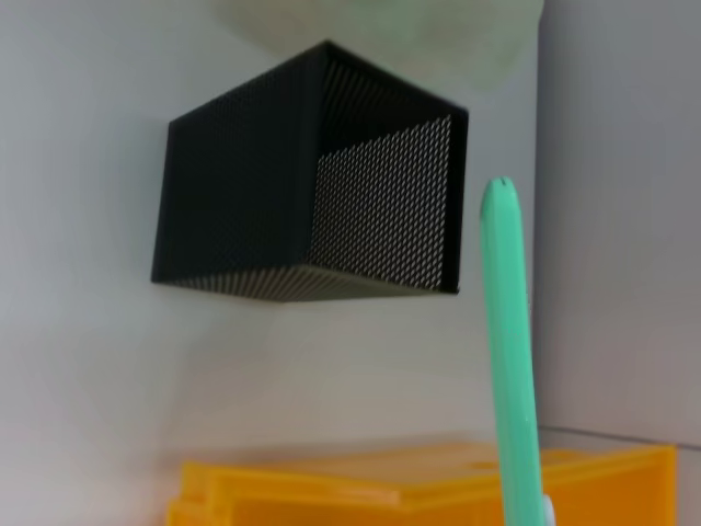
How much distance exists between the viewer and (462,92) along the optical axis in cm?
39.4

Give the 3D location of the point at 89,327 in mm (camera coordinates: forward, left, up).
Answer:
(261, 105, -24)

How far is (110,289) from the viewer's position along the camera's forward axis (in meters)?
0.268

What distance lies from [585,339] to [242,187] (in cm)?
29.7

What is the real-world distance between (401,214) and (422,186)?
0.56 inches

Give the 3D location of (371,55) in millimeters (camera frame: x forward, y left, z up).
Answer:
(371, -8, 117)

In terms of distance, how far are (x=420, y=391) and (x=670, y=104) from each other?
9.57 inches

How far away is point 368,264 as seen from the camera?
27.5 centimetres

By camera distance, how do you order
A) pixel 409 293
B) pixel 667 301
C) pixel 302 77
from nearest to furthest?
pixel 302 77
pixel 409 293
pixel 667 301

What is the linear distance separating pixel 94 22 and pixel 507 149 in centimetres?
27.7

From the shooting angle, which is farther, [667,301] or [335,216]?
[667,301]

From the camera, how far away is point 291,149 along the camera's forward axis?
0.695 ft

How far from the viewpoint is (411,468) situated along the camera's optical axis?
29.6 cm

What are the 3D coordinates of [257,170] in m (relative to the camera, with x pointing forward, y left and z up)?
(0.225, 0.034, 0.032)

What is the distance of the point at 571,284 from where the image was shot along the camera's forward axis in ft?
1.505

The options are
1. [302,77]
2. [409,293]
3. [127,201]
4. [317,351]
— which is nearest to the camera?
[302,77]

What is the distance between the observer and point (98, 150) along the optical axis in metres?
0.268

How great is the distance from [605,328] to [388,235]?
0.231 m

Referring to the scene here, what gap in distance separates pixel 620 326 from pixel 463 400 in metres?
0.116

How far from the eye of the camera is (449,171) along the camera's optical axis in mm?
255

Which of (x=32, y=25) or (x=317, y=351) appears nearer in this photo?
(x=32, y=25)

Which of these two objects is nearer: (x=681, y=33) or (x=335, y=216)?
(x=335, y=216)

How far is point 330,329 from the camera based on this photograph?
0.341 m
